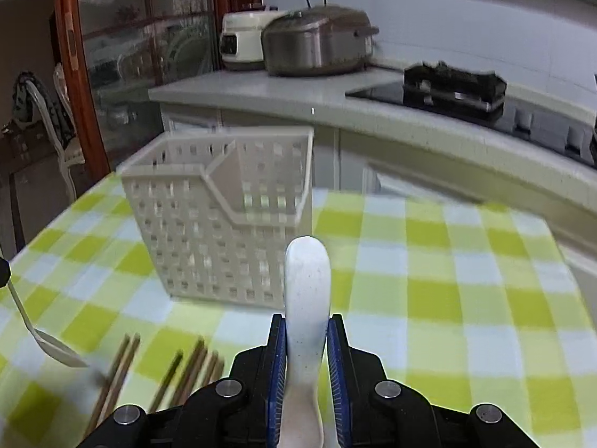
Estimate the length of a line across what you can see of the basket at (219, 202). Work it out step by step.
Physical size ≈ 15.8 cm
Opposite edges: (214, 299), (217, 131)
Apparent size = √((217 - 214)² + (299 - 131)²) = 168 px
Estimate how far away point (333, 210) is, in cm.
44.6
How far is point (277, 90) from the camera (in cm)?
70.8
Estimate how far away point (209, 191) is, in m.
0.23
